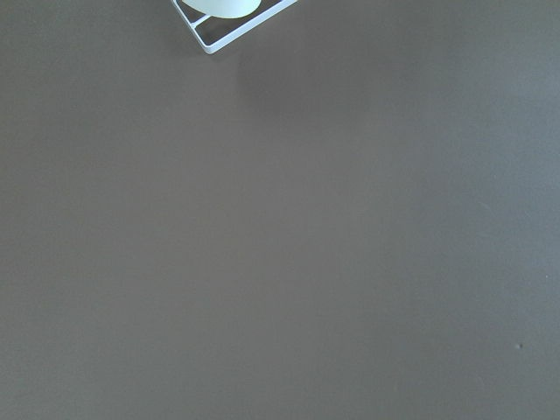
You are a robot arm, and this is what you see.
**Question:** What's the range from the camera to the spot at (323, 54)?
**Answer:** 38.9 cm.

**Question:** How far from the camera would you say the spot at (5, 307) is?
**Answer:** 35.8 cm.

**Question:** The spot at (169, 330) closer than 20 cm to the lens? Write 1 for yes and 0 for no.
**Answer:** 0

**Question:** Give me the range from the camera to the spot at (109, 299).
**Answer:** 36.4 cm.

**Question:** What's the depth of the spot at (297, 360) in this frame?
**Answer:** 37.1 cm.

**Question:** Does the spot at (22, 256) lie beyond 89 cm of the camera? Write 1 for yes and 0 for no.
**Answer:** 0

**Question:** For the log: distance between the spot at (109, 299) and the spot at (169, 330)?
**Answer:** 6.0 cm.

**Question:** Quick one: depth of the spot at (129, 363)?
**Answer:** 36.2 cm.

